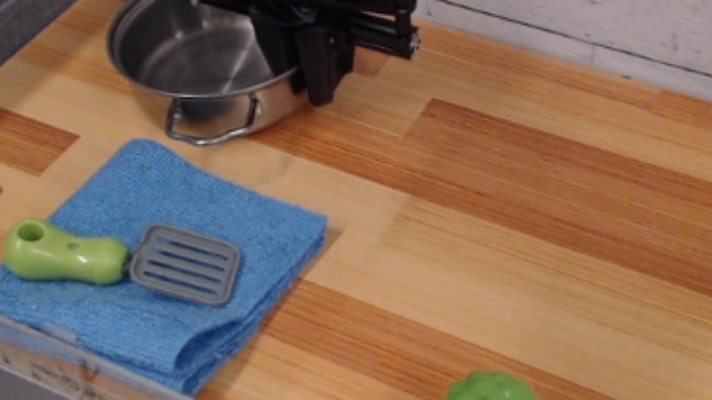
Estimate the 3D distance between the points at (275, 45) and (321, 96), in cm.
3.1
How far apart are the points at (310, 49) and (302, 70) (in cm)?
3.7
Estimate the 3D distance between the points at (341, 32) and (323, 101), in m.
0.04
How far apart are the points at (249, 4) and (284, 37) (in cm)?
2.1
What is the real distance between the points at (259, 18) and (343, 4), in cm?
4.1
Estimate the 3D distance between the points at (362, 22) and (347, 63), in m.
0.04
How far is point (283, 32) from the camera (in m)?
0.50
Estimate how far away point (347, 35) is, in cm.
48.8
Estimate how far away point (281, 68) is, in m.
0.51
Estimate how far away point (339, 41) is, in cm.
48.9
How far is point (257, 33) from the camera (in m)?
0.50
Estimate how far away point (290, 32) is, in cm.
50.3
